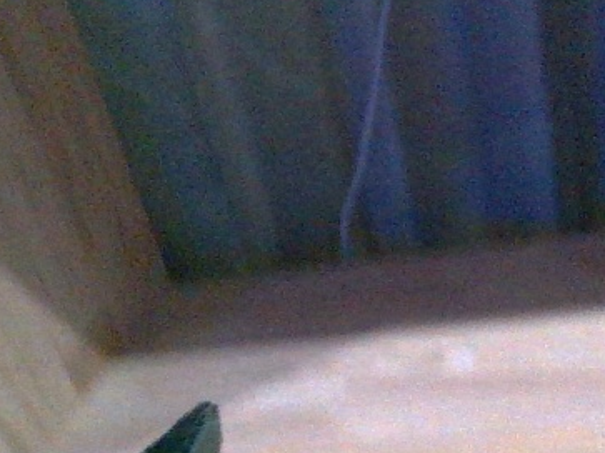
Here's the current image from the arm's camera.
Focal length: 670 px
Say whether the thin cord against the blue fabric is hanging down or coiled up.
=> Hanging down
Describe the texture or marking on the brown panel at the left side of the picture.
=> It has faint streaks running along it, like wood grain.
what depth is the surface at column 27, row 292 at
=> around 47.7 cm
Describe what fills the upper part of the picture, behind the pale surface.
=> It looks like dark blue and greenish fabric hanging in folds, like a curtain.
The surface at column 37, row 222 or the surface at column 420, row 442: which one is nearer the camera?
=> the surface at column 420, row 442
